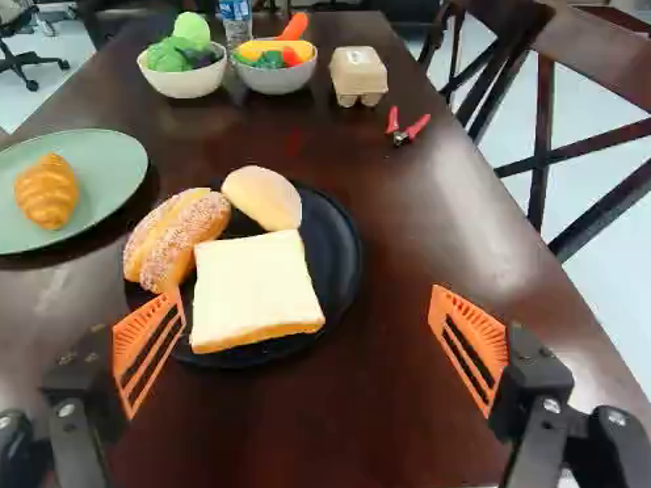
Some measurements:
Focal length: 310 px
Question: Can you tell how much farther the camera is from the spot at pixel (523, 181) than from the spot at pixel (614, 396)? Tell me briefly.
Answer: About 1367 millimetres.

Question: Along the viewing direction, how far away is the spot at pixel (288, 487)? Tell me briefly.
Answer: It's 234 millimetres away.

Question: How far away does the spot at pixel (302, 287) sit from the point where this was shot? Tell me briefly.
Answer: About 286 millimetres from the camera.

Question: Is the spot at pixel (332, 285) nearer the camera than the spot at pixel (20, 64), or is it the reverse? Tell me briefly.
Answer: Pretty sure it's the spot at pixel (332, 285).

